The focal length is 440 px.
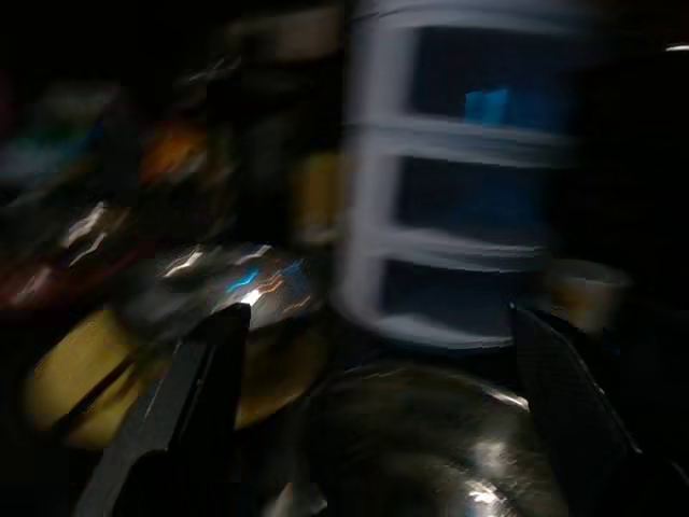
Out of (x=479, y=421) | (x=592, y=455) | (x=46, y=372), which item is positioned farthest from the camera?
(x=46, y=372)

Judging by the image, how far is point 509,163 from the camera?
388 mm

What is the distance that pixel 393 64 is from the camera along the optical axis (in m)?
0.40

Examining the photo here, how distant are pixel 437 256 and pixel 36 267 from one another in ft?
1.35

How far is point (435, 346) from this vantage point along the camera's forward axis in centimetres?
44.3

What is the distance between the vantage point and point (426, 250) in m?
0.42

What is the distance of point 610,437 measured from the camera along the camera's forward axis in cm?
6.8

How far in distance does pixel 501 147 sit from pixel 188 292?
0.990 feet

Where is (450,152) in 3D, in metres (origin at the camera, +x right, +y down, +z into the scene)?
(0.094, -0.081, 0.389)

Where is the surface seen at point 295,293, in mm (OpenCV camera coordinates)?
(-43, 43, 378)

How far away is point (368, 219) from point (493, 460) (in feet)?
0.84

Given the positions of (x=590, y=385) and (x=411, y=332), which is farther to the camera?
(x=411, y=332)

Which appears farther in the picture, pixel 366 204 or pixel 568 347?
pixel 366 204

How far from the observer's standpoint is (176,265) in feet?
1.29

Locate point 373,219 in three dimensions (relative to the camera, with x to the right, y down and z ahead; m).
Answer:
(0.028, -0.024, 0.433)

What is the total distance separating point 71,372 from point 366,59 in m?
0.36

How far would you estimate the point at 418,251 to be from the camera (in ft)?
1.38

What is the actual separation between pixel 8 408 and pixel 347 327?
0.976 ft

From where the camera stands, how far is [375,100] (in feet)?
1.34

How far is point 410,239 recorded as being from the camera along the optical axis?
0.43 metres

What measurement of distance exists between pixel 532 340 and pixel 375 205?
340mm

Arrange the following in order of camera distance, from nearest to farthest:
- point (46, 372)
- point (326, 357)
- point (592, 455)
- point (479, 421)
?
point (592, 455)
point (479, 421)
point (46, 372)
point (326, 357)

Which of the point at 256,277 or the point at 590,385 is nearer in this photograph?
the point at 590,385
